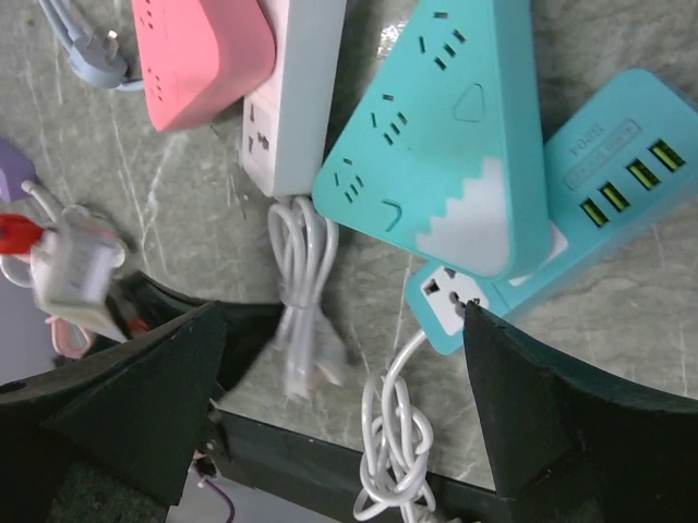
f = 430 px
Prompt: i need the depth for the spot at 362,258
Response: 11.8 inches or so.

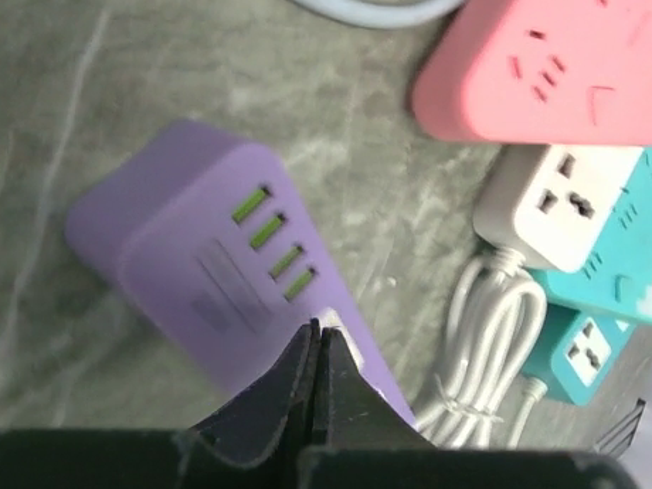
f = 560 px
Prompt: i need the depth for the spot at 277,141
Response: 6.9 inches or so.

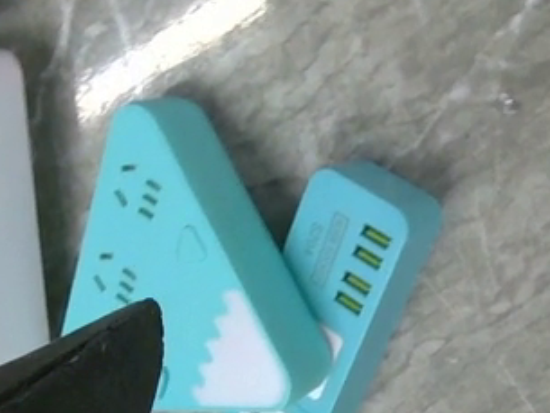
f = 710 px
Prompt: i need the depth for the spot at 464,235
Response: 12.2 inches or so.

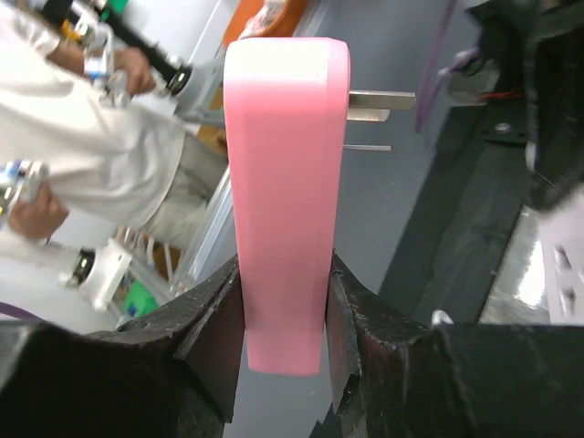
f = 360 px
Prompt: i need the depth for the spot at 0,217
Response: 29.4 inches or so.

